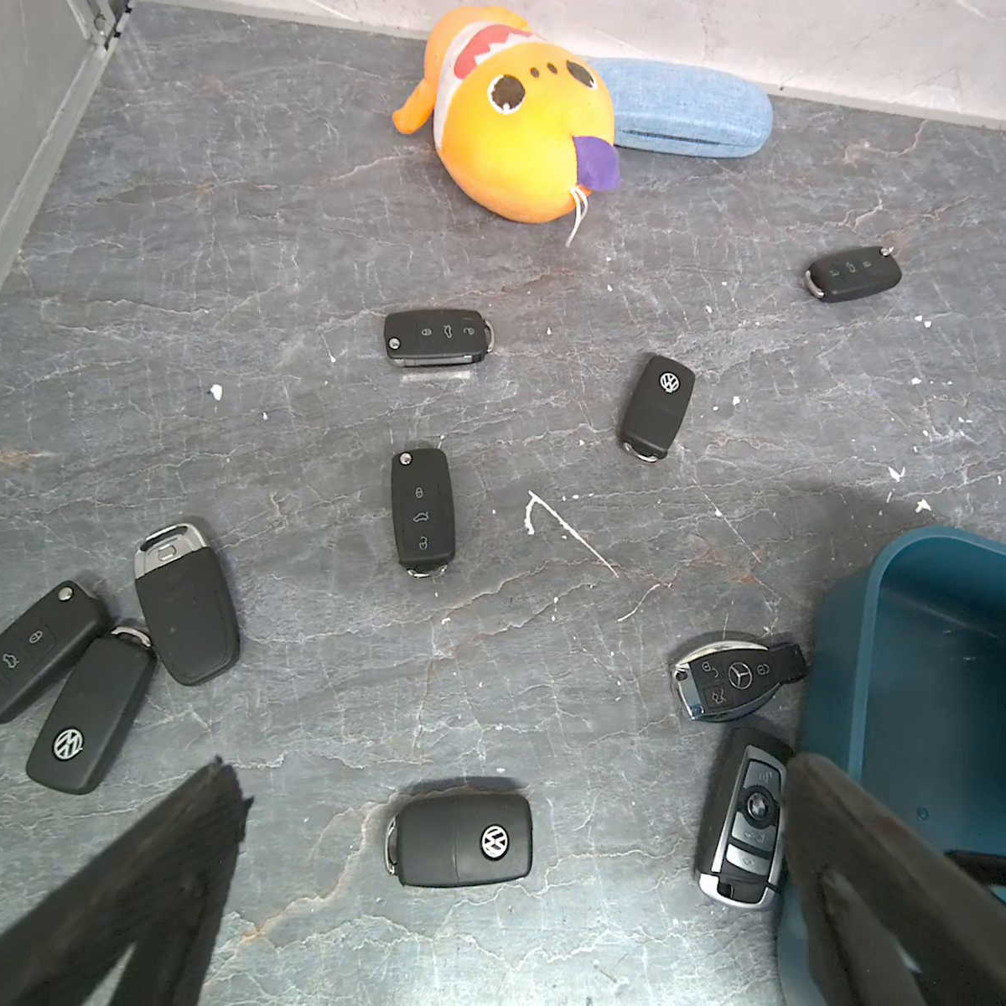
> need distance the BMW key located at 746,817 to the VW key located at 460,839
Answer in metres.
It's about 0.14 m.
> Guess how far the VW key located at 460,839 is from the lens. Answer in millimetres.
262 mm or so.
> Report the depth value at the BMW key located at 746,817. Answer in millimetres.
The BMW key located at 746,817 sits about 274 mm away.
